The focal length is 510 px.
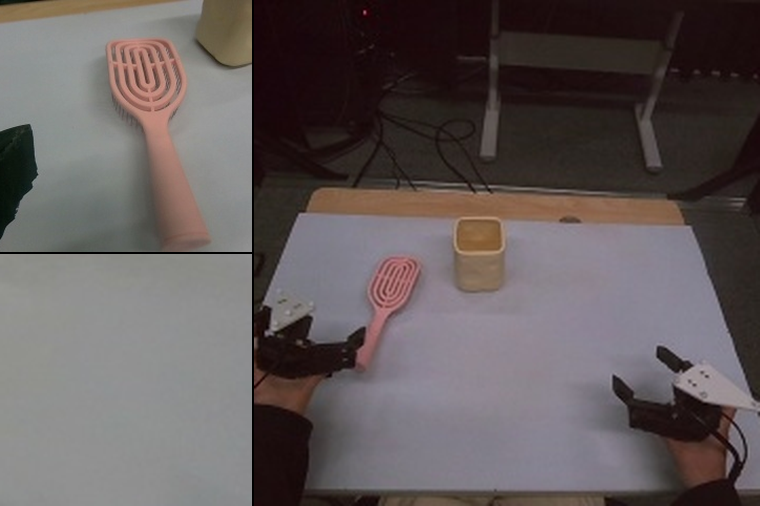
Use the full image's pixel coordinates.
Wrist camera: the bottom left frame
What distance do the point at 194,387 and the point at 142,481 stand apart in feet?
0.20

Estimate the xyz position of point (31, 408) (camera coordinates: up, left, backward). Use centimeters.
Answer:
(-1.2, 4.1, -22.1)

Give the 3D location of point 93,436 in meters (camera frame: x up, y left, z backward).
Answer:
(-0.023, 0.014, -0.211)

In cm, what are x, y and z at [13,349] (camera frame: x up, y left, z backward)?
(1.5, 5.6, -25.3)

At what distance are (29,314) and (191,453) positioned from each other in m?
0.12

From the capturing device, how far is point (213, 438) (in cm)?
21.2

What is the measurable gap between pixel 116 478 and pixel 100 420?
0.03 m

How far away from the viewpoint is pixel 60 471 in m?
0.20

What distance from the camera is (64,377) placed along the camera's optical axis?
0.780ft

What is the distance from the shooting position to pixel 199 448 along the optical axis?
0.21 metres

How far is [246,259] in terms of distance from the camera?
0.33 meters

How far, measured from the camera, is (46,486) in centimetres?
19.1

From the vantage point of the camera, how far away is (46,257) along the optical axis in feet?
1.07

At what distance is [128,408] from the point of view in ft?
0.73

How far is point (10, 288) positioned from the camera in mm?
297
